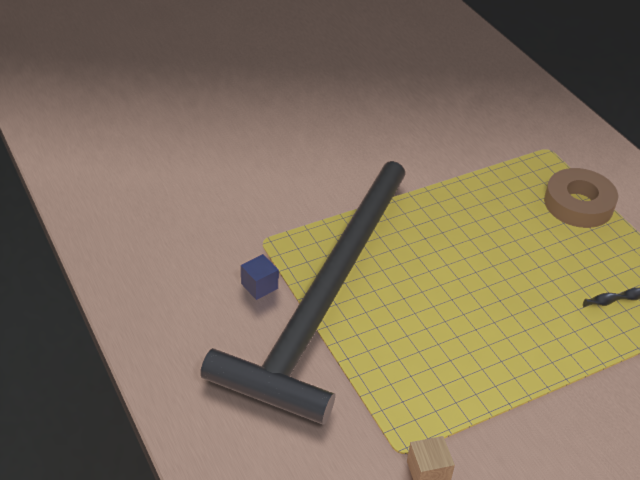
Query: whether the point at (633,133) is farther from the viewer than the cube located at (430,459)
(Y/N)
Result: Y
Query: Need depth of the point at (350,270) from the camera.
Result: ~86.8 cm
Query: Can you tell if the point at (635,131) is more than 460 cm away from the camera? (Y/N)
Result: N
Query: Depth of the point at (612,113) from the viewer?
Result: ~233.6 cm
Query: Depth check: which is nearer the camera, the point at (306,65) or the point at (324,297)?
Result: The point at (324,297)
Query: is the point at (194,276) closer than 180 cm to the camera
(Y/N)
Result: Y
